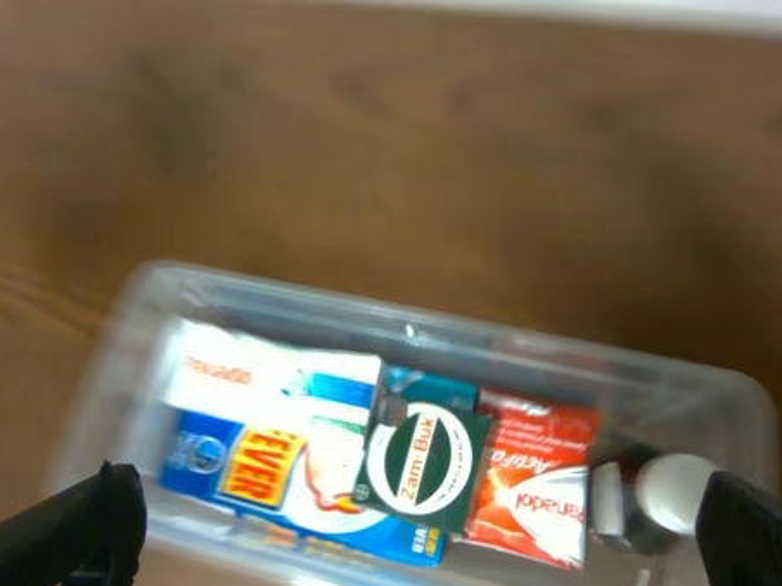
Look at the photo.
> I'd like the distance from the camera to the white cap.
228 mm
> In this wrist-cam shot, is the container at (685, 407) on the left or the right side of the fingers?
right
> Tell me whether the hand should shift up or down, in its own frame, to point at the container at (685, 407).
down
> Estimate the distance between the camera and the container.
291 mm
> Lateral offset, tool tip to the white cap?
right 103 mm
